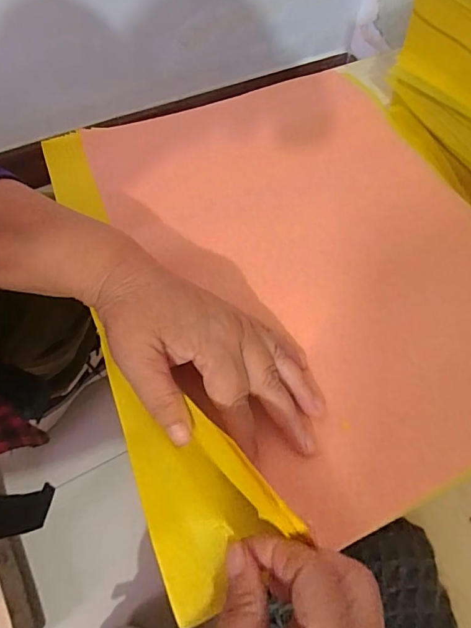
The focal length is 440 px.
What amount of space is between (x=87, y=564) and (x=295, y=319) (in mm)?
579

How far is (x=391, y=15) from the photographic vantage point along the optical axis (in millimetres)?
851

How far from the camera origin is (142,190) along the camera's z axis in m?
0.348

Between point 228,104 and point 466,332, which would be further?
point 228,104

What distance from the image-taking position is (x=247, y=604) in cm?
21.9

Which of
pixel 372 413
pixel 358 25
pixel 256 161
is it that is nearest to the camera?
pixel 372 413

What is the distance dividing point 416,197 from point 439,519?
0.790 feet

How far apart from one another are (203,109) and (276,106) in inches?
2.78

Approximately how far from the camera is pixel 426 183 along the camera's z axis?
356 mm

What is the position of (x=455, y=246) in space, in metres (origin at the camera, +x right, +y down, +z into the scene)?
(0.171, -0.056, 0.329)

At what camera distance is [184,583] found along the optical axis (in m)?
0.263

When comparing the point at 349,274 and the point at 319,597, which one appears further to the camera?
the point at 349,274

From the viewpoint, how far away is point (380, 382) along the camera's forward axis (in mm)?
290

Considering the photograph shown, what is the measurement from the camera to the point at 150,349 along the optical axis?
254mm

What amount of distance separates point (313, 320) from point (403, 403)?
7.6 centimetres

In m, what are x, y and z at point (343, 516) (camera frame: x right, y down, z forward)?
(0.060, 0.103, 0.267)

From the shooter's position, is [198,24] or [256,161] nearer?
[256,161]

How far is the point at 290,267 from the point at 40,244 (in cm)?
17.2

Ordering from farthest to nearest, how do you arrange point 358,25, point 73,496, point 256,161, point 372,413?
point 358,25 > point 73,496 > point 256,161 > point 372,413

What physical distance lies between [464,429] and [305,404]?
0.315 feet

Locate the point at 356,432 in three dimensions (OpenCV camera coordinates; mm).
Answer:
(73, 64, 279)

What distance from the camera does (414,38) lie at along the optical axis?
0.391 m

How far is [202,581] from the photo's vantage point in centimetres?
26.3
